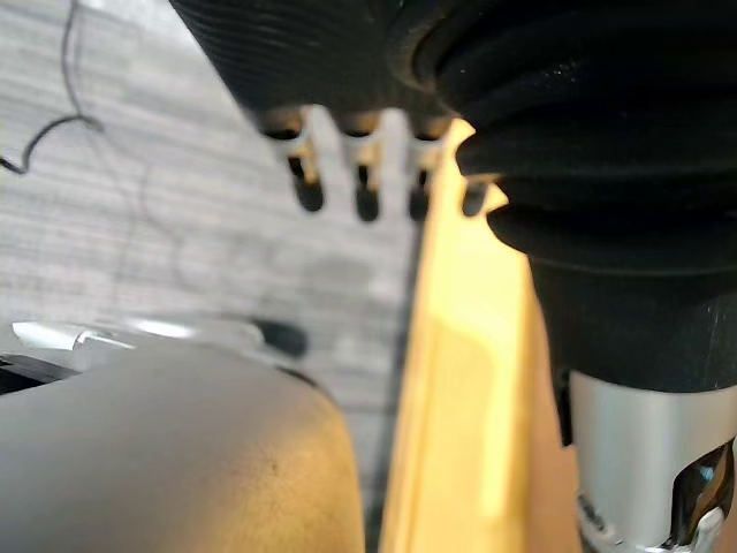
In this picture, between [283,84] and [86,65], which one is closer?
[283,84]

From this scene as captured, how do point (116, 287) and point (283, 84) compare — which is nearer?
point (283, 84)

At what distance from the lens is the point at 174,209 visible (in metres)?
0.527

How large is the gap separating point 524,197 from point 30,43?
0.728 meters

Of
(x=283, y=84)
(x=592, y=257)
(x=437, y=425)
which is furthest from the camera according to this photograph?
(x=437, y=425)

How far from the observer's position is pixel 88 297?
480mm

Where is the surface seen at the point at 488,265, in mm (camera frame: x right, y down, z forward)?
(153, -32, 487)

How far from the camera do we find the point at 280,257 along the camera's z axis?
57.9 centimetres

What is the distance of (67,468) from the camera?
11.0 centimetres

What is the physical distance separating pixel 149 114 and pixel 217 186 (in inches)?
5.36

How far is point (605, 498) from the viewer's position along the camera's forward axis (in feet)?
0.321

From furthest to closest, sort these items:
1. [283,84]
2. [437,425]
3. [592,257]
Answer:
[437,425]
[283,84]
[592,257]

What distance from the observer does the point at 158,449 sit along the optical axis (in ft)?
0.411

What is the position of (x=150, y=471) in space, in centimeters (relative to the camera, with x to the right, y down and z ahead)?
(-7.7, 6.1, 11.7)

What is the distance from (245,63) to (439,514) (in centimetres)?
48.4

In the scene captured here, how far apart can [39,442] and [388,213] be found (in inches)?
23.18

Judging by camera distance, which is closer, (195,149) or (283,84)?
(283,84)

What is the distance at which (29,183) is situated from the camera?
46.4 cm

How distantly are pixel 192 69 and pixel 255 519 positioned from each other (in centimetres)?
66.3

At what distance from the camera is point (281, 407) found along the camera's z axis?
0.551 feet

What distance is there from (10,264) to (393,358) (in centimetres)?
56.3

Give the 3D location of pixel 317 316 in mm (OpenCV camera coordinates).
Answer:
(-105, 47, 592)

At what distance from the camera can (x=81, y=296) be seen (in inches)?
18.80
